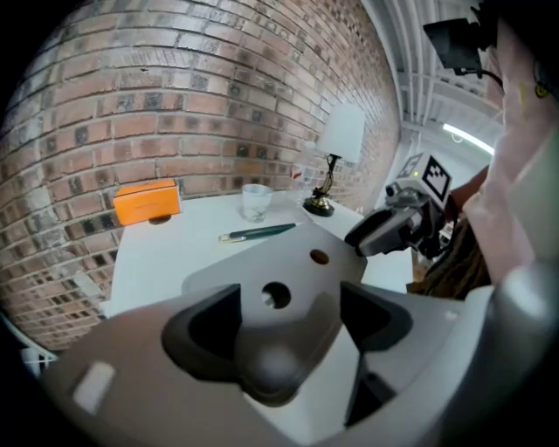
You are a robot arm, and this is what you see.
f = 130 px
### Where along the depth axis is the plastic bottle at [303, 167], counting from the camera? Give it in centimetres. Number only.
37.1

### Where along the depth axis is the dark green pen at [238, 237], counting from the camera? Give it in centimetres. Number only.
25.6

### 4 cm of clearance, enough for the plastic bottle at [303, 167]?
no

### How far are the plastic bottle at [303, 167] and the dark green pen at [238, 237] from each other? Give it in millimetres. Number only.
271

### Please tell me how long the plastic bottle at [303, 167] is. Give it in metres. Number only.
0.209

